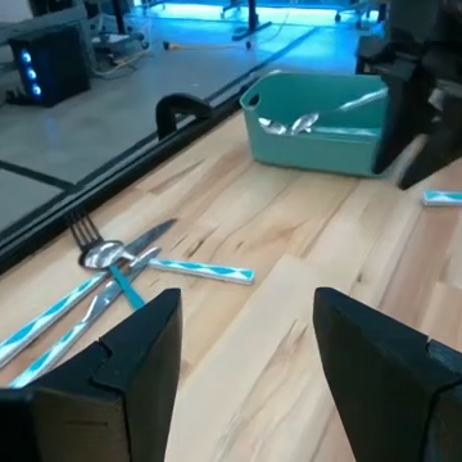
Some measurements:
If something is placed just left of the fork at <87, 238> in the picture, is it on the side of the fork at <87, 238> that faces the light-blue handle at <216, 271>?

no

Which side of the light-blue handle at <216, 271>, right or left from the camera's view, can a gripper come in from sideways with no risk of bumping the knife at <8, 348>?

right

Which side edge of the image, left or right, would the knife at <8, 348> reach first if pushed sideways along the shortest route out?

left

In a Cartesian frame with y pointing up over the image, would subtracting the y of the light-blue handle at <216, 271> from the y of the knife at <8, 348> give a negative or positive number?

negative

